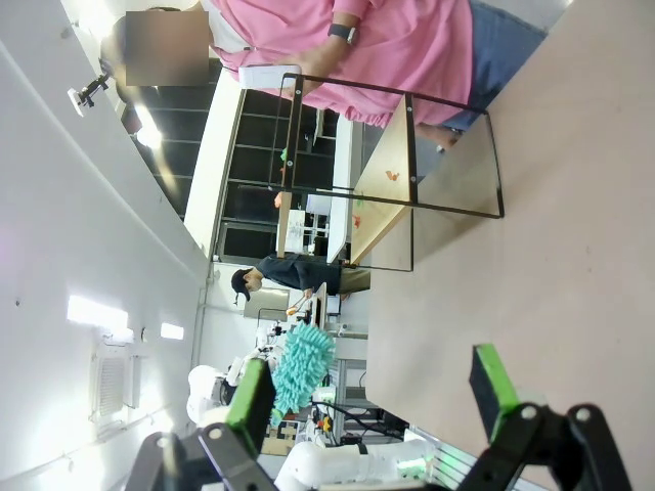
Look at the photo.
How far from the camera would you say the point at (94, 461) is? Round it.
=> 219 centimetres
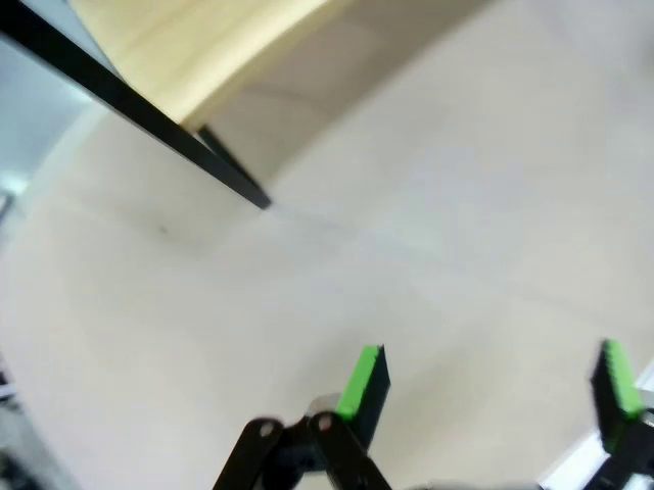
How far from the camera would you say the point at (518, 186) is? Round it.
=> 33 centimetres
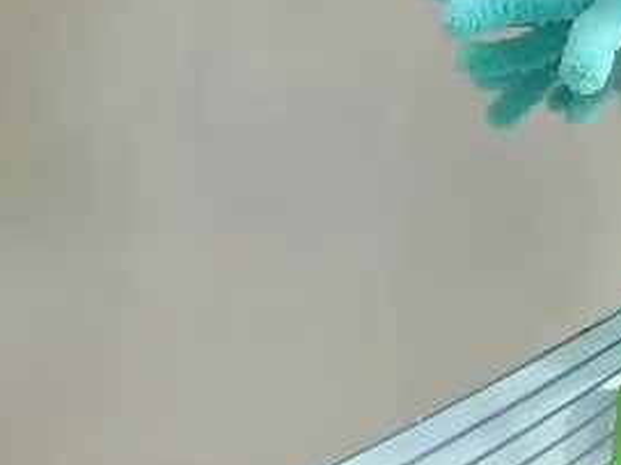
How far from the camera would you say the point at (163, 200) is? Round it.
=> 41 centimetres
